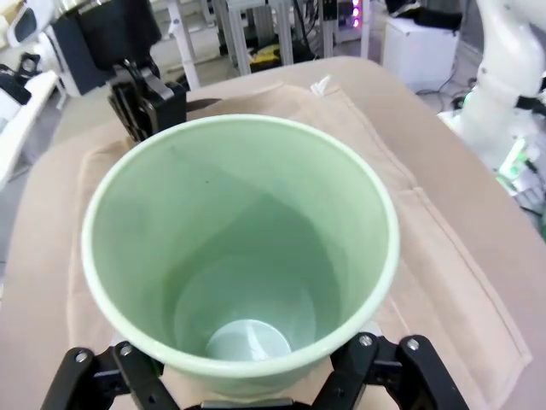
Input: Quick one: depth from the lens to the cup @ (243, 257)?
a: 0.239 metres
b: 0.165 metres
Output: b
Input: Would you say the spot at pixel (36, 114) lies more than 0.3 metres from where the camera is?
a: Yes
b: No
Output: a
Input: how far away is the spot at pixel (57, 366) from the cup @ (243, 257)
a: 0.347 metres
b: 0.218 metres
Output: b
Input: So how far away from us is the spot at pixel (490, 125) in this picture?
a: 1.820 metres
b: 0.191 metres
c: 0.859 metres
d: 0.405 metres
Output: d
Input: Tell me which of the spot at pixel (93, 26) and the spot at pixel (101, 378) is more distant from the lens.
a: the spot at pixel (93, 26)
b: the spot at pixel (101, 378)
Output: a
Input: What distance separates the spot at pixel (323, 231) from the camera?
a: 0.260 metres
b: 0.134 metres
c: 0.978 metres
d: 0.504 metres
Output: b
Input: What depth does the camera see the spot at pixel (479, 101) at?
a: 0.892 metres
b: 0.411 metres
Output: b
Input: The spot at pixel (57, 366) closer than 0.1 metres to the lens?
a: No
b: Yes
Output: a
